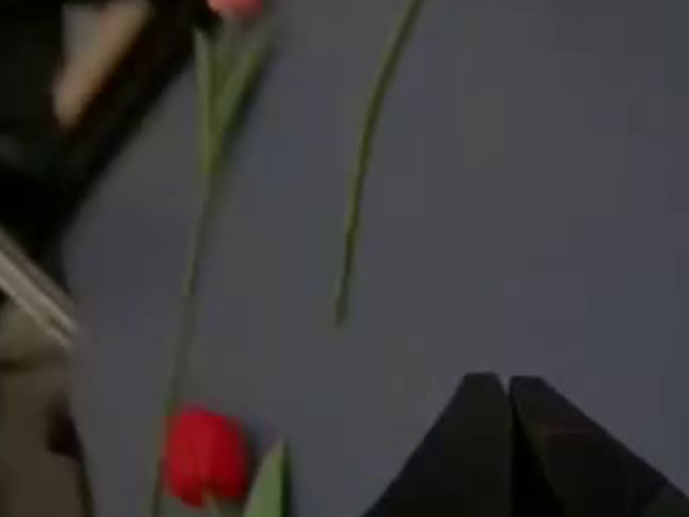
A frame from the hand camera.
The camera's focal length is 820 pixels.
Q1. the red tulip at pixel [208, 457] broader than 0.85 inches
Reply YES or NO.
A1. YES.

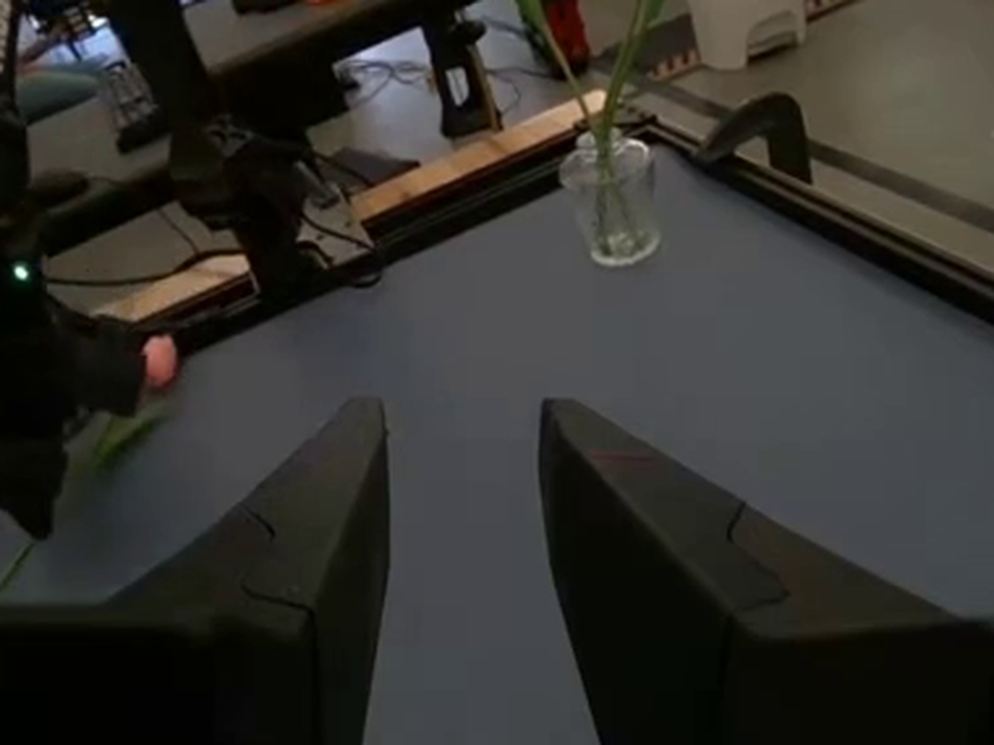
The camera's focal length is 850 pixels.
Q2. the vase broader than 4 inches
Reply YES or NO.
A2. NO.

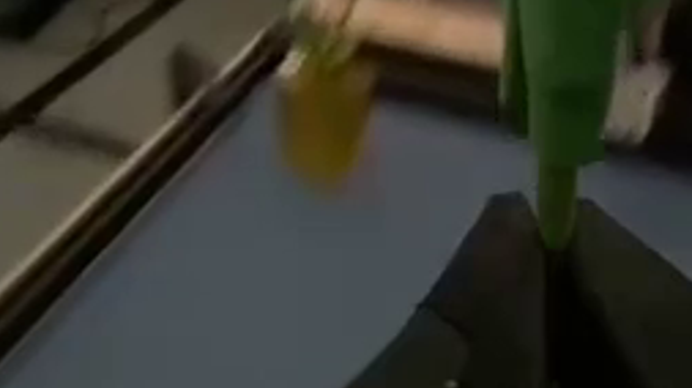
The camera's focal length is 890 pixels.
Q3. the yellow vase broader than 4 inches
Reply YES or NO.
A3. NO.

